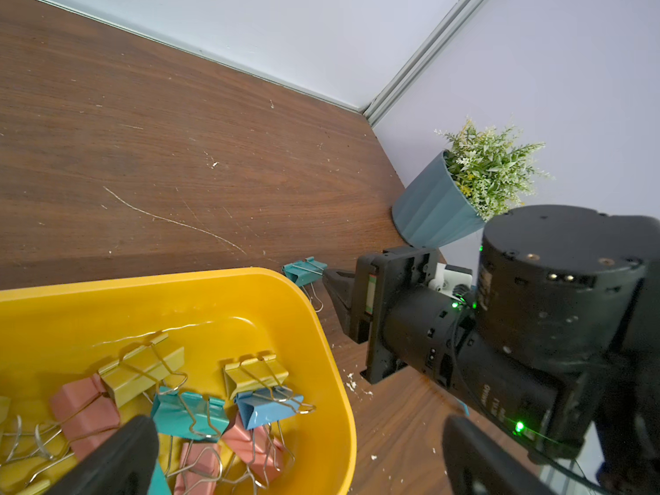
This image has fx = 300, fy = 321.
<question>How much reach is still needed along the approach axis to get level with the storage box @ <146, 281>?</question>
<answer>The storage box @ <146, 281> is 98 mm ahead.</answer>
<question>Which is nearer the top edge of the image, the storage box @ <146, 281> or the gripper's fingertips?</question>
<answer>The storage box @ <146, 281> is nearer the top of the image than the gripper's fingertips.</answer>
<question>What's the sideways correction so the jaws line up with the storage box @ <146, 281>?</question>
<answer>95 mm left, more or less.</answer>
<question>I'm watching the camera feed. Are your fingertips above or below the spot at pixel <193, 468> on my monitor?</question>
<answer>The fingertips appear above the spot at pixel <193, 468> in the photo.</answer>
